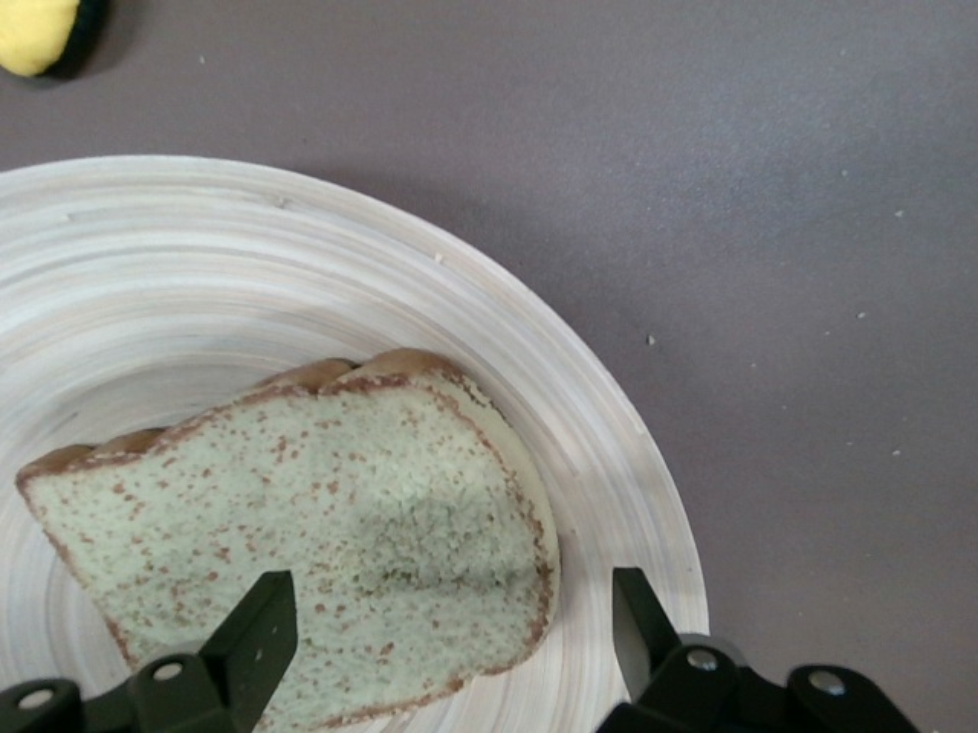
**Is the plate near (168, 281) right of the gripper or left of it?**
Left

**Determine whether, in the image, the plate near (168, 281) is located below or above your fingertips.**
Above

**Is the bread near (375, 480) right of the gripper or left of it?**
Left

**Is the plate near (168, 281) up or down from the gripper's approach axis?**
Up

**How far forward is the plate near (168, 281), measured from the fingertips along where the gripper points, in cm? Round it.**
1 centimeter

